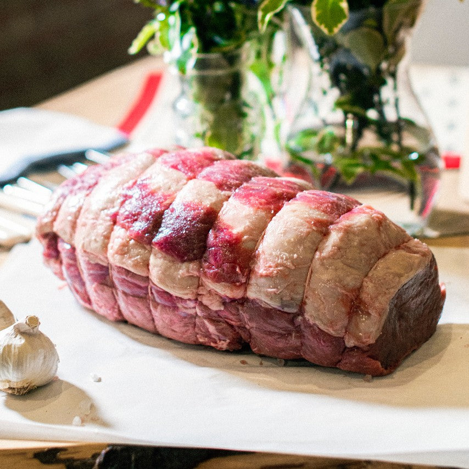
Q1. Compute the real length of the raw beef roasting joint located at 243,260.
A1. Measured end to end, the raw beef roasting joint located at 243,260 is approximately 344 mm.

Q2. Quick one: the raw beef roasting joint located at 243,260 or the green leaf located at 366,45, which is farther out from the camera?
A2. Of the pair the green leaf located at 366,45 and the raw beef roasting joint located at 243,260, the one farther out is the green leaf.

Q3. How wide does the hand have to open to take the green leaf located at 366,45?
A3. The width across the green leaf located at 366,45 works out to 42 mm.

